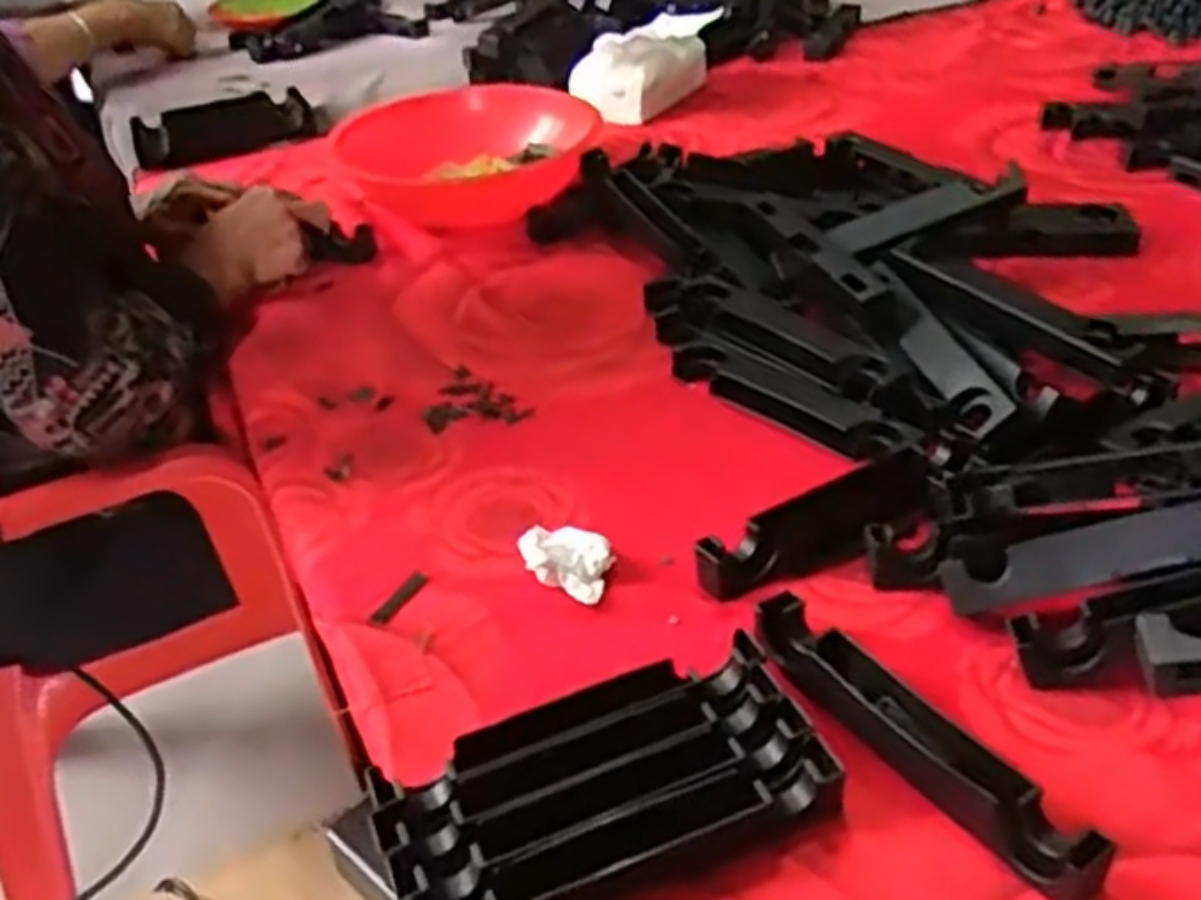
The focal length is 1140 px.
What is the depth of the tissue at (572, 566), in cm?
65.3
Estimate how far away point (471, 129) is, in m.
1.11
